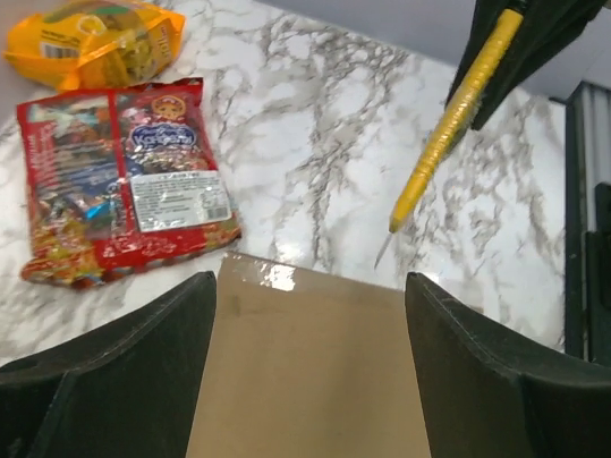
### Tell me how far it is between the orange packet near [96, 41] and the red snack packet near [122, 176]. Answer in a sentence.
I'd say 17.0 centimeters.

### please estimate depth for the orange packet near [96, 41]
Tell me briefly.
About 51.3 centimeters from the camera.

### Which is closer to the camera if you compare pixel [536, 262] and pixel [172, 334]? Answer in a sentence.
Pixel [172, 334] sits closer.

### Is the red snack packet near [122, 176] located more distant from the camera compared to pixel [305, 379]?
yep

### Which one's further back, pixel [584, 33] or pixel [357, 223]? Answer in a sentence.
I'd go with pixel [584, 33].

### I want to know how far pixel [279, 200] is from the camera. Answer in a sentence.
It's roughly 54.2 centimeters from the lens.

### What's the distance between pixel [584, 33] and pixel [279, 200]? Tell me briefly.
Roughly 54.7 centimeters.

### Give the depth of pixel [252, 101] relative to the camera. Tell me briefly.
61.4 centimeters, roughly.

